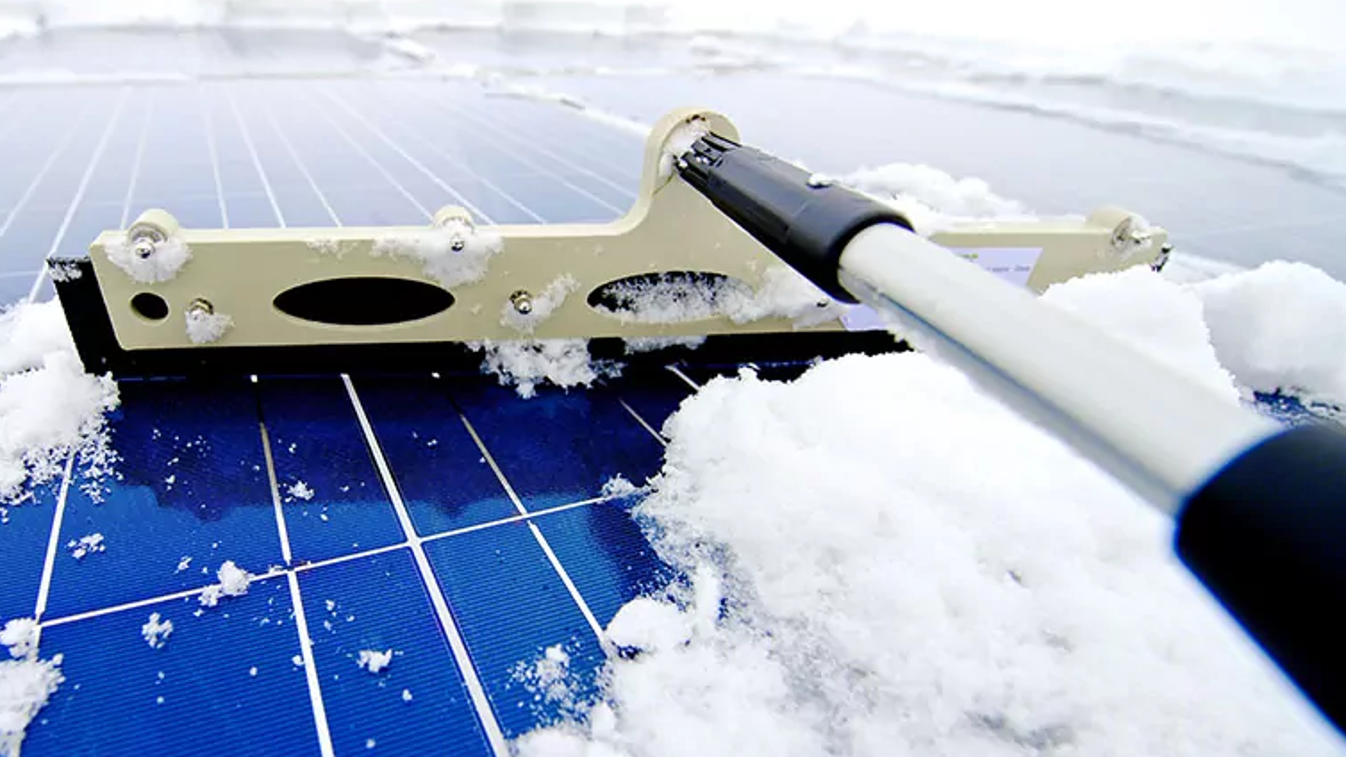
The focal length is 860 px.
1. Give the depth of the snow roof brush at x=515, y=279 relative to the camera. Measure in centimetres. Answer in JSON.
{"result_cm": 32.1}
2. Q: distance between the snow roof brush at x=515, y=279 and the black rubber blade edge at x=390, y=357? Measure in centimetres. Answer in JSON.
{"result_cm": 5.9}
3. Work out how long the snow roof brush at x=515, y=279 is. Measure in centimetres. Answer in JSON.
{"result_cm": 40.9}
